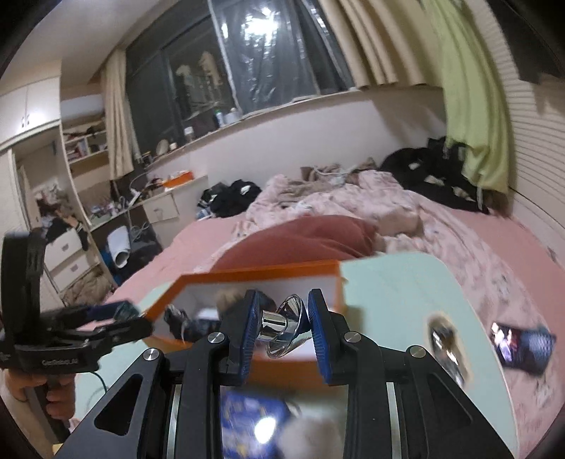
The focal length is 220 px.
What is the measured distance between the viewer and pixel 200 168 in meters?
1.568

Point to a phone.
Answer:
[523,348]

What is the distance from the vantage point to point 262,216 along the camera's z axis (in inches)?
40.04

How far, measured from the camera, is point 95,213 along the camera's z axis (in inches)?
55.27

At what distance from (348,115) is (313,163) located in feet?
1.243

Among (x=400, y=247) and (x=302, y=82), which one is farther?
(x=302, y=82)

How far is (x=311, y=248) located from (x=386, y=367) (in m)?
0.323

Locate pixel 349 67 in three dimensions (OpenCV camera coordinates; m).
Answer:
(0.355, -0.909, 0.830)

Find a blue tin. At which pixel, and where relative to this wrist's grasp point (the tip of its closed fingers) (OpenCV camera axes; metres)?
(253, 417), offset (-0.025, 0.109, 0.006)

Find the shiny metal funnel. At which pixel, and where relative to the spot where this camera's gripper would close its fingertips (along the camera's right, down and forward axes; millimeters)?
(283, 323), offset (-1, 5, -25)

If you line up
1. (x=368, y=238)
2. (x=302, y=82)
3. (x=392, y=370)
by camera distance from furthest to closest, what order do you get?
(x=302, y=82), (x=368, y=238), (x=392, y=370)

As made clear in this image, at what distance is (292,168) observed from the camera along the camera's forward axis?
1.349 m

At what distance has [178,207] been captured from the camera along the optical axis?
134.4 cm

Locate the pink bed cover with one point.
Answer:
(494, 247)

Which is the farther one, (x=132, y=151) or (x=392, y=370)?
(x=132, y=151)

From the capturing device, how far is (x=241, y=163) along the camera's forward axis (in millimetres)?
1444

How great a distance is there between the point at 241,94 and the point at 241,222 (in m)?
0.997

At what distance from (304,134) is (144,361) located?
4.519 ft

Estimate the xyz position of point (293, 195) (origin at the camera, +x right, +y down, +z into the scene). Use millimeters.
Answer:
(59, -234, 1116)

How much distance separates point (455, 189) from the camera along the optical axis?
81.0cm

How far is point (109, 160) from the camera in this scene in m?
1.475

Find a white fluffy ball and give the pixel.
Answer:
(311, 436)

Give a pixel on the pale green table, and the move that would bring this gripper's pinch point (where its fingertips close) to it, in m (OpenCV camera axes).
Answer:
[406,300], offset (0.152, 0.037, 0.099)
